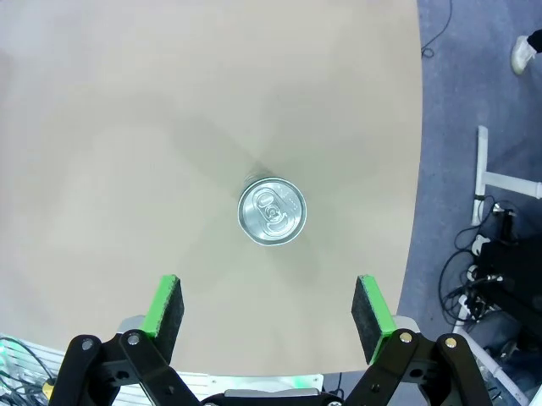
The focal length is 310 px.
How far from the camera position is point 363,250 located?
15.33 inches

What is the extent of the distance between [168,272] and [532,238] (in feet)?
5.76

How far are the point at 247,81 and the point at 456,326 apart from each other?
71.78 inches

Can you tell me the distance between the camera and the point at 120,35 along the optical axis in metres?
0.31

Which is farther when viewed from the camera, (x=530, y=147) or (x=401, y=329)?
(x=530, y=147)

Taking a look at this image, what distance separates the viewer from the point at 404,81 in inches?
13.62

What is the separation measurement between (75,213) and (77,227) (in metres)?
0.02

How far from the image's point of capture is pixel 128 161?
1.140ft

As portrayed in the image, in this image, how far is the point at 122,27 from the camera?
0.31m

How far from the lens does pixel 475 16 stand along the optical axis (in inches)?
45.62

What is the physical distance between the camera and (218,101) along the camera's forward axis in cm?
34.0

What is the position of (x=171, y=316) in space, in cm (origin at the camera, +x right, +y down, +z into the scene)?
(-4.0, 4.3, 11.5)

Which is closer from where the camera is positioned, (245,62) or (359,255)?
(245,62)

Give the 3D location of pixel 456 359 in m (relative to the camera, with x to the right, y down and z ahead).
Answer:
(0.059, 0.048, 0.078)

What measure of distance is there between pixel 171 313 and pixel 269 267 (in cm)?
27.5

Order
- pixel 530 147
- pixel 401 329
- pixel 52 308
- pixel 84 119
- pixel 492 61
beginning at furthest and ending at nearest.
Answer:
pixel 530 147 → pixel 492 61 → pixel 52 308 → pixel 84 119 → pixel 401 329

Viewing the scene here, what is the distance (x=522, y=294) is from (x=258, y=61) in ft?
4.60

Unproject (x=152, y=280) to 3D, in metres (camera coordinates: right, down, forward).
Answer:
(-0.157, 0.093, 0.381)

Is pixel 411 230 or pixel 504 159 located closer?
pixel 411 230

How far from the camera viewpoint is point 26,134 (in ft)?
1.07

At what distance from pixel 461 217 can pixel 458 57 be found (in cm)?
82.2

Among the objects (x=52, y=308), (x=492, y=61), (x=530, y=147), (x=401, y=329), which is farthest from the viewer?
(x=530, y=147)

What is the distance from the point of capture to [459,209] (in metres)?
1.36
